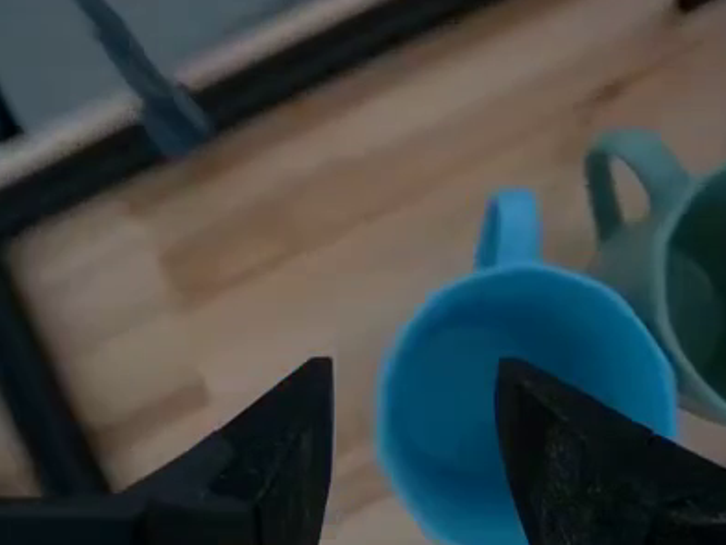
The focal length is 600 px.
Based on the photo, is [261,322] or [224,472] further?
[261,322]

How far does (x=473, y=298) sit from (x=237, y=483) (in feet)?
0.53

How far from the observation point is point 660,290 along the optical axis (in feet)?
0.57

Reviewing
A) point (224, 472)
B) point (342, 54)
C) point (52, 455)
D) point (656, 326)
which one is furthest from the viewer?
point (342, 54)

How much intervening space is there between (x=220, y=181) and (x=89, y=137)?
0.06 m

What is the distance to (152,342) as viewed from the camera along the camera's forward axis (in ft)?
0.90

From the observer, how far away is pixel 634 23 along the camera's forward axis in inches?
11.69

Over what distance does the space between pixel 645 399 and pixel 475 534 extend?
66 millimetres

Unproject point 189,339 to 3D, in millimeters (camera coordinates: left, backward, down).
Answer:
(79, -273, 31)

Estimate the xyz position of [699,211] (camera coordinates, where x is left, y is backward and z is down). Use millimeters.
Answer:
(-129, -227, -23)

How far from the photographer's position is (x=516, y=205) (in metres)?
0.20

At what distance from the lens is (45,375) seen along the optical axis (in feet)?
0.86

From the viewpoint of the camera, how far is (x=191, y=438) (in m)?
0.27

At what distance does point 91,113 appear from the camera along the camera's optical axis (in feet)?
0.94

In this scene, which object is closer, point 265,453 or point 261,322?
point 265,453

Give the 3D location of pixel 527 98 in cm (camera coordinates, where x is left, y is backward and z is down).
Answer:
(-8.0, -29.1, -8.4)

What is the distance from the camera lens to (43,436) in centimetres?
25.2

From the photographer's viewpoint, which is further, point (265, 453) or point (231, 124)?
point (231, 124)

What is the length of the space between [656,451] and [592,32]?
0.28 m

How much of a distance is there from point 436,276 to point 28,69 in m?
1.16

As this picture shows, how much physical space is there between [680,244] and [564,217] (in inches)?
2.03

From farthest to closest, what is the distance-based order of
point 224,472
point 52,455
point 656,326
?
point 52,455, point 656,326, point 224,472

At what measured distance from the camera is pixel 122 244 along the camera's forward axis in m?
0.28
